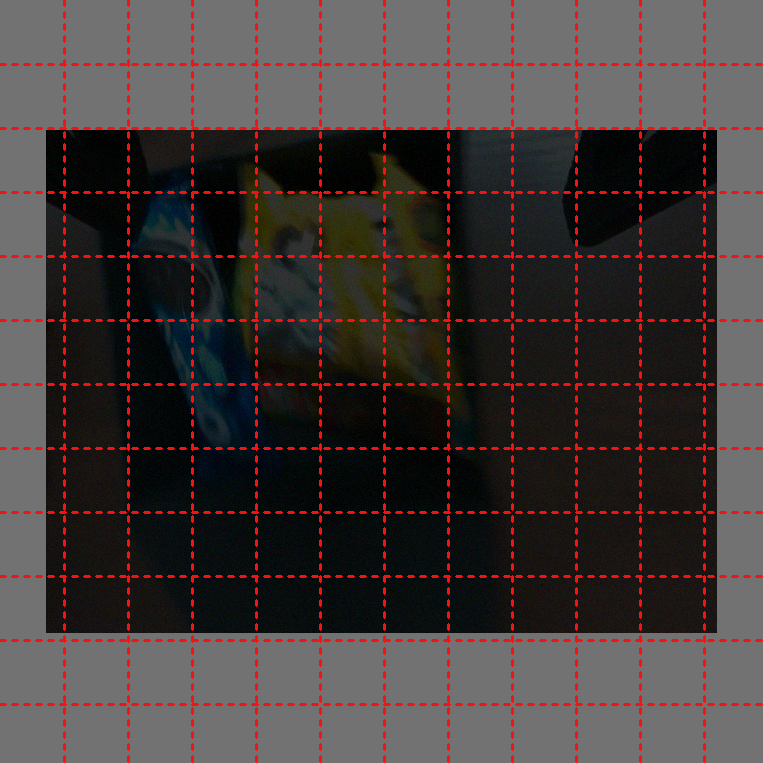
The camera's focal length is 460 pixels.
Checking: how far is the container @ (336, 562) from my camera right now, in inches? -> 9 inches
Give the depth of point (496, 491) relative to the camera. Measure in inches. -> 11 inches
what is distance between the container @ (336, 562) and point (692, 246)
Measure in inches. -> 10 inches
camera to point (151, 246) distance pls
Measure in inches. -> 9 inches
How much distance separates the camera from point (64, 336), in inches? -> 13 inches
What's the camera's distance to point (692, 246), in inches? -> 10 inches
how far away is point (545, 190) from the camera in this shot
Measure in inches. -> 11 inches
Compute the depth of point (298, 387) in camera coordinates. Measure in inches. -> 11 inches
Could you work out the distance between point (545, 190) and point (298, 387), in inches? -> 7 inches
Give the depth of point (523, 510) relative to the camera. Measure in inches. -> 11 inches
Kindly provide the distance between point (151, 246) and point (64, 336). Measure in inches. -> 6 inches
